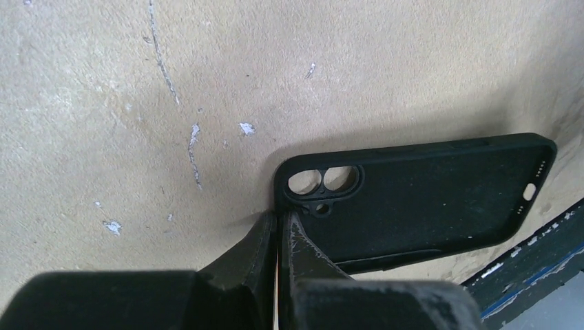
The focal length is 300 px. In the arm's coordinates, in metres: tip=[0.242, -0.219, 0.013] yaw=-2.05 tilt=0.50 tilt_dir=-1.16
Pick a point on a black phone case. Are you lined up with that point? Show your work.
Black phone case: pixel (430, 204)
Going straight down, the gripper lands at: (278, 212)
Gap right in the image ≈ 0.091 m
Gap up in the image ≈ -0.008 m, after correcting for the viewing angle (in raw pixels, the point is above the landing spot)
Image right, in the arm's axes = (cos(yaw), sin(yaw)) = (cos(-2.05), sin(-2.05)) = (-0.461, -0.887)
Image up, in the arm's axes = (-sin(yaw), cos(yaw)) = (0.887, -0.461)
Move = gap right × image right + gap up × image up = 0.091 × (-0.461, -0.887) + (-0.008) × (0.887, -0.461) = (-0.049, -0.077) m
Target = tip + move = (0.242, -0.219) + (-0.049, -0.077) = (0.193, -0.296) m
Length of the move = √((-0.049)² + (-0.077)²) = 0.091 m
Lined up (within 0.02 m)? 0.091 ≥ 0.02, so no
